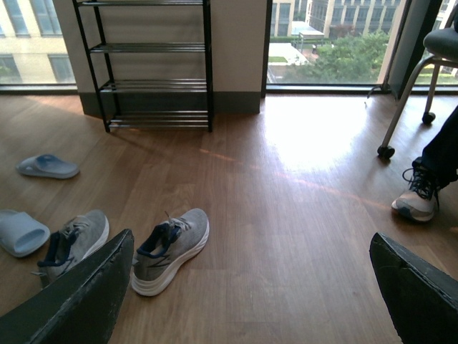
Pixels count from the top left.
If the image were rotated 180 degrees, which side of the pale blue slipper at (x=23, y=234) would the grey knit sneaker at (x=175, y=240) be on, left or right?
=> Left.
Excluding the object nearer the left edge of the view, which one remains, the pale blue slipper at (x=23, y=234) or the grey knit sneaker?
=> The grey knit sneaker.
If y increases upward from the bottom of the image, is the y of the grey knit sneaker minus the y of the light blue slipper at (x=46, y=165) negative or positive?
=> Negative.
Sorting the pale blue slipper at (x=23, y=234) and the light blue slipper at (x=46, y=165) by pixel row counted from the top, smallest first, which ends up first in the list: the pale blue slipper at (x=23, y=234) or the light blue slipper at (x=46, y=165)?
=> The light blue slipper.
